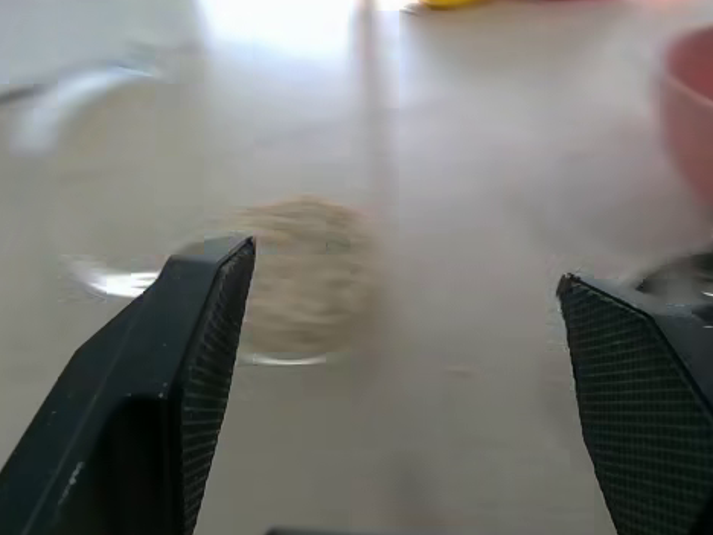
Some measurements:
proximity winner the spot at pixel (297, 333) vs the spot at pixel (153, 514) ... the spot at pixel (153, 514)
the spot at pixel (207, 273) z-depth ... 7.9 cm
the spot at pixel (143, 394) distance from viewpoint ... 6.2 cm
